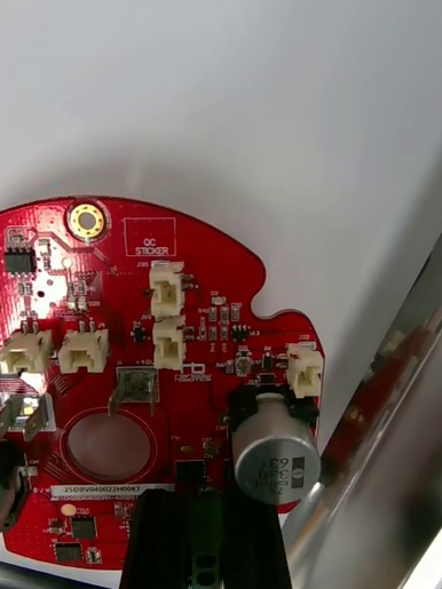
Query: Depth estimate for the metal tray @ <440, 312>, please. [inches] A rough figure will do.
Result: 4in.
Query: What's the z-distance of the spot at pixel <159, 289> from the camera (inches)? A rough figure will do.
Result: 3in.
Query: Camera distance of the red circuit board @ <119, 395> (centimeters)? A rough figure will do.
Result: 9cm.
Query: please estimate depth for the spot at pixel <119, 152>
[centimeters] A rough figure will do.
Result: 9cm.
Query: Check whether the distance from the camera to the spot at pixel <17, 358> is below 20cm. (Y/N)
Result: Y.
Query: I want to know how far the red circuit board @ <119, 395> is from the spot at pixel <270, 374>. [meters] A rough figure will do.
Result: 0.03m.
